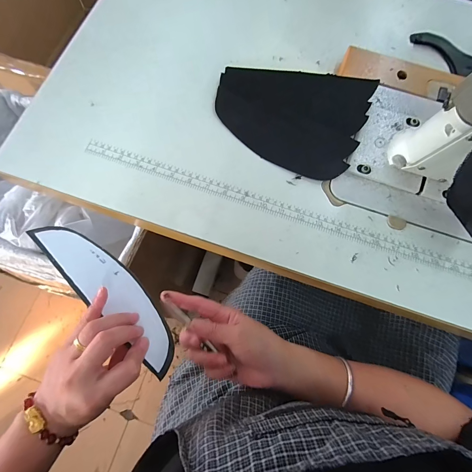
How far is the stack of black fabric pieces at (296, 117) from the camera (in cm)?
39.2
